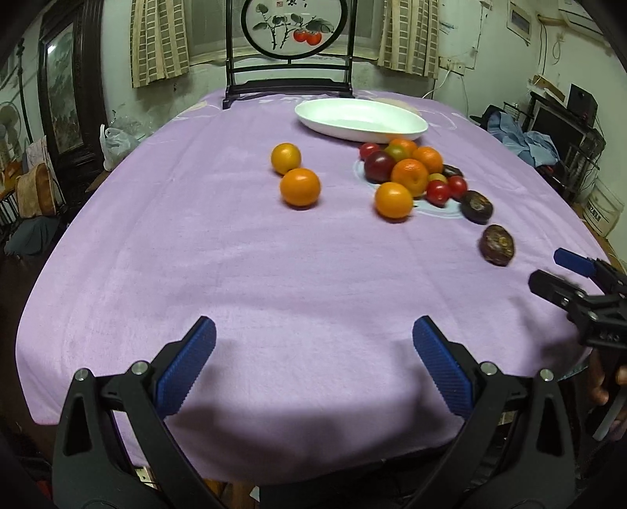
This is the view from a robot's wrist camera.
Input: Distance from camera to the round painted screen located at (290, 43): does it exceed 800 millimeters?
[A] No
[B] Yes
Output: [A]
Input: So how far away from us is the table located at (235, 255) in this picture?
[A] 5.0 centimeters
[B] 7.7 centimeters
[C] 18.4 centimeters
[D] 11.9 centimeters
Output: [C]
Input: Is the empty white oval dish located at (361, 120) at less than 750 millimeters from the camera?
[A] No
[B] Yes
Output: [B]
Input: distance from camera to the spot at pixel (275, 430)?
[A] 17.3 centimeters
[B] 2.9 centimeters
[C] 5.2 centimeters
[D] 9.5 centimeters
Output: [D]
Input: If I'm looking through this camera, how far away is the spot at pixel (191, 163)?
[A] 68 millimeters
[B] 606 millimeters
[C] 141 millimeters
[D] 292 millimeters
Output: [D]
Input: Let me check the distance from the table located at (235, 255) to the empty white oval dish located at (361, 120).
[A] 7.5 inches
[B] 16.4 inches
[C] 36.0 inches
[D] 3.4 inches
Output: [B]
